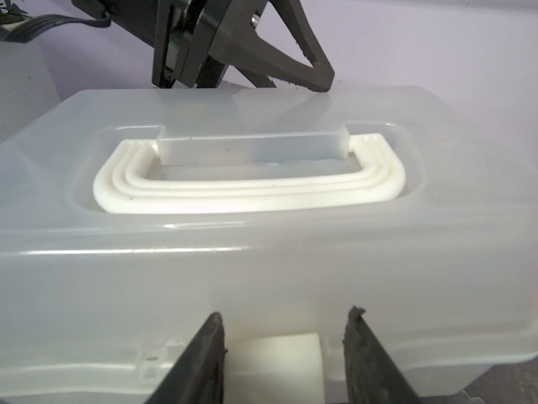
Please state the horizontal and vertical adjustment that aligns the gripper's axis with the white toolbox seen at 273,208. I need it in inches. 0.1in to the left, 1.4in up
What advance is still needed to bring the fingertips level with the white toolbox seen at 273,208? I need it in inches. 0.8in
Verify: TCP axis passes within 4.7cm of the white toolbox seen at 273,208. yes
